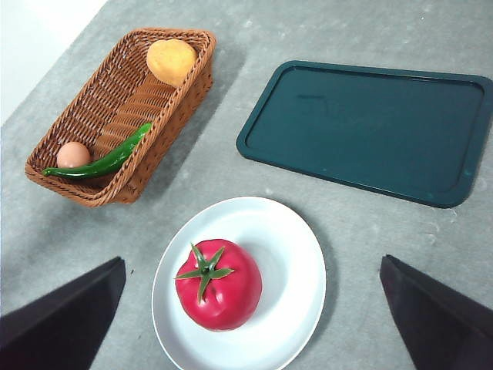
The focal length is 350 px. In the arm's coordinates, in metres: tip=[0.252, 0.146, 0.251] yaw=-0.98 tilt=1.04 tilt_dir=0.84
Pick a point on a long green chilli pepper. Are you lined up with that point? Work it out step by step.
Long green chilli pepper: at (104, 163)
Spot straight below the gripper: (354, 363)
Gap right in the picture ≈ -0.275 m
Gap up in the picture ≈ 0.240 m
Picture right, in the arm's axes = (cos(yaw), sin(yaw)) = (cos(-0.98), sin(-0.98)) = (0.557, -0.830)
Picture up, in the arm's axes = (-sin(yaw), cos(yaw)) = (0.830, 0.557)
Move = gap right · picture right + gap up · picture up = -0.275 · (0.557, -0.830) + 0.240 · (0.830, 0.557) = (0.046, 0.362) m
Goal = tip + move = (0.252, 0.146) + (0.046, 0.362) = (0.298, 0.508) m
Distance to move = √(0.046² + 0.362²) = 0.365 m
Lined up (within 0.02 m)? 0.365 ≥ 0.02, so no
